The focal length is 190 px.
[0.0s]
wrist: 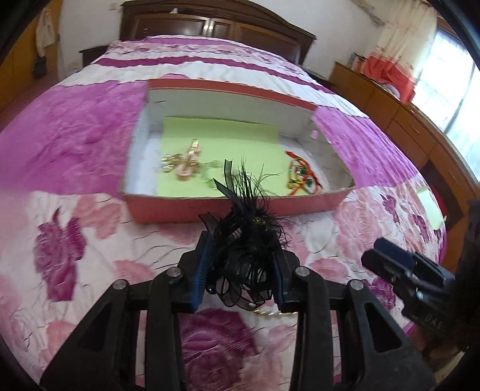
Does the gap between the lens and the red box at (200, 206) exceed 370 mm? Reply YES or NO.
NO
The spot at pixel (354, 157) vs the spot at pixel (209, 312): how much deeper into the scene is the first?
approx. 237 mm
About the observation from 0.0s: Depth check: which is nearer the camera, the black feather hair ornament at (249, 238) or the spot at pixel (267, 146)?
the black feather hair ornament at (249, 238)
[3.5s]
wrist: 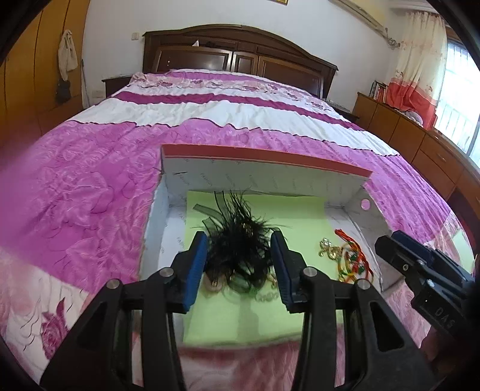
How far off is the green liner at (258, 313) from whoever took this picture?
approx. 138 mm
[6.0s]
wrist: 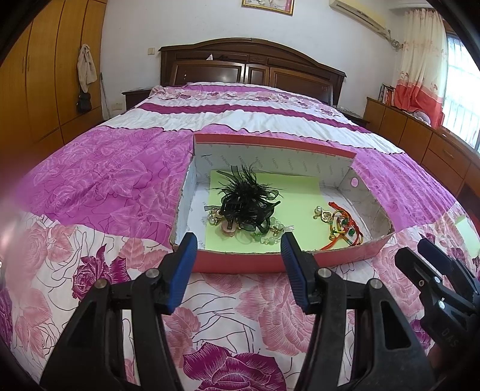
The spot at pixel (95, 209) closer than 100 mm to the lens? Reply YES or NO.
NO
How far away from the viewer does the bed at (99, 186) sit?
approx. 253 mm
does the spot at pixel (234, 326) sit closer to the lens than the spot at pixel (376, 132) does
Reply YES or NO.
YES
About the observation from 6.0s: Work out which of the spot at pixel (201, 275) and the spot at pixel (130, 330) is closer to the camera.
the spot at pixel (130, 330)
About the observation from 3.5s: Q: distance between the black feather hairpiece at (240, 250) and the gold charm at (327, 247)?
approx. 127 mm
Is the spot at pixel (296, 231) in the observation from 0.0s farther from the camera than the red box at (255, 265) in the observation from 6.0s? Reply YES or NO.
YES
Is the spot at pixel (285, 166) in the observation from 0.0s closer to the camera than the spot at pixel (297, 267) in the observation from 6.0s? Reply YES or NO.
NO
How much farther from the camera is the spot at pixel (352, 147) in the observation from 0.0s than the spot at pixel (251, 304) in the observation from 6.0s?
263 mm
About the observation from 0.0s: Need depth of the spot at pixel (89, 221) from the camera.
approx. 138 mm
